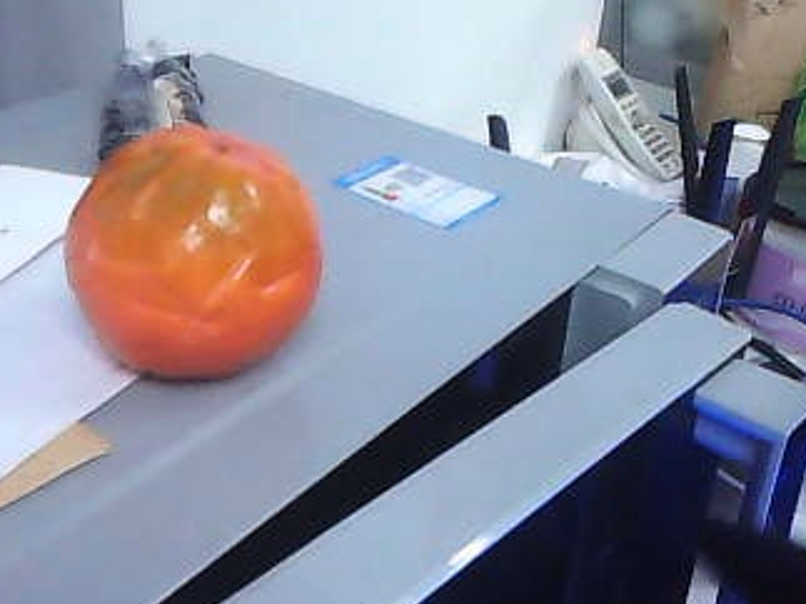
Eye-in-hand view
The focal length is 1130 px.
Q: What's the small round bright orange fruit's width?
[A] 5.2 in
[B] 2.9 in
A: B
